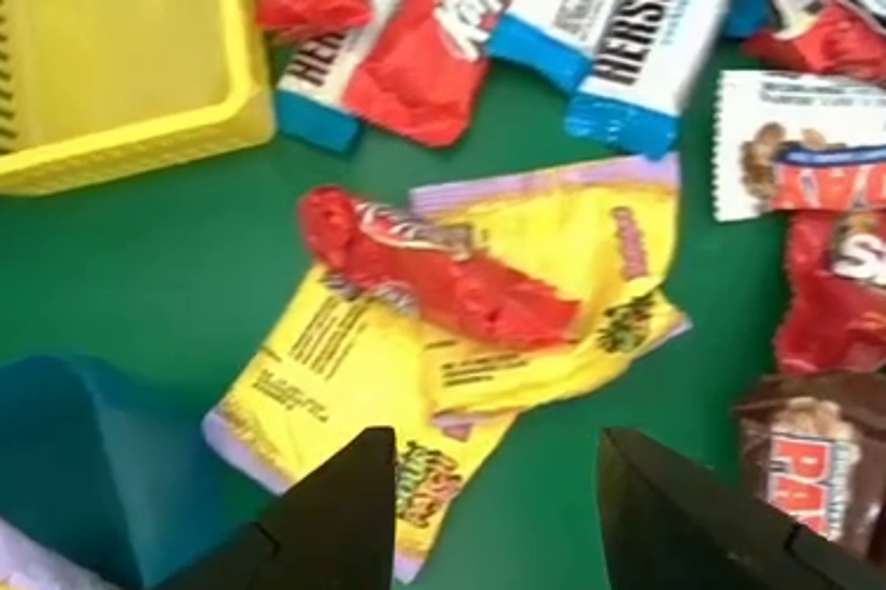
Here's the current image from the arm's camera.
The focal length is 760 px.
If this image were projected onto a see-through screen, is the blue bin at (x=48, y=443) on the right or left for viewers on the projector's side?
left
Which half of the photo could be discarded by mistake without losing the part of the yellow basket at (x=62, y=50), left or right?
right
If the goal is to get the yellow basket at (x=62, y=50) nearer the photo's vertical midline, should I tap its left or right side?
left
